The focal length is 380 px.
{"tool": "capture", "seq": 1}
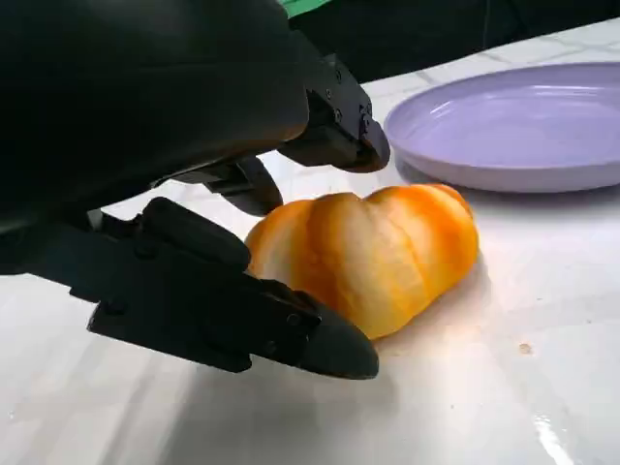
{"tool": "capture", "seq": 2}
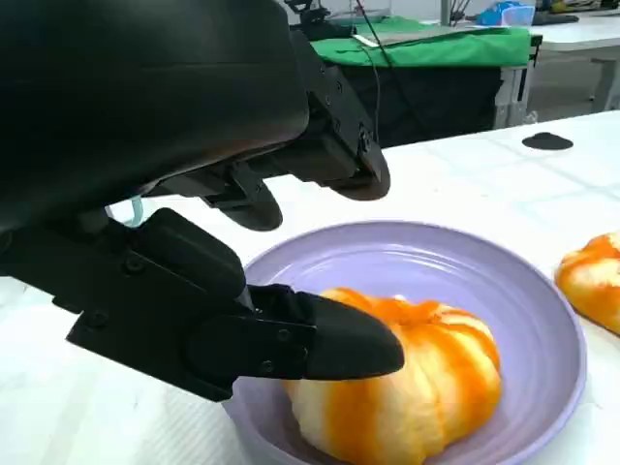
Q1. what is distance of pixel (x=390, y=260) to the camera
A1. 28.6 cm.

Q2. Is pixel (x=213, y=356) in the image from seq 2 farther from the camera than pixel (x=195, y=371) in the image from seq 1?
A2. No.

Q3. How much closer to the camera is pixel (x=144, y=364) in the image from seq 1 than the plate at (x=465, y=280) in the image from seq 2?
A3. 8.5 cm.

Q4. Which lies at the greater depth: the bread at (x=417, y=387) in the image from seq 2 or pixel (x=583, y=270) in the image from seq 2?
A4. Pixel (x=583, y=270) in the image from seq 2.

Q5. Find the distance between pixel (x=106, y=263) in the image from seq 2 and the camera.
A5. 7.9 cm.

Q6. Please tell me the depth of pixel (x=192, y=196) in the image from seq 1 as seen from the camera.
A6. 33.0 cm.

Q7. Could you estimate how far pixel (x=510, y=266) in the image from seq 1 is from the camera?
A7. 17.4 cm.

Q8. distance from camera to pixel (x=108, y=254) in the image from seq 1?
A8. 7.9 cm.

